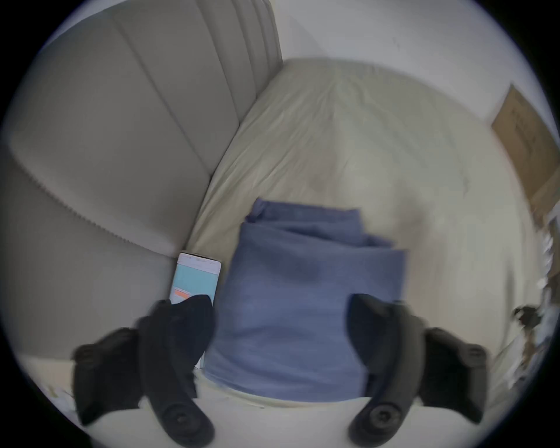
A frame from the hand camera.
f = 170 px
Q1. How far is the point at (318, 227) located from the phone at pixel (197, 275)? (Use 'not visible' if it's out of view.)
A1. About 178 mm, straight-line.

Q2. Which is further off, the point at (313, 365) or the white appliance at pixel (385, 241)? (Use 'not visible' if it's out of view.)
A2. not visible

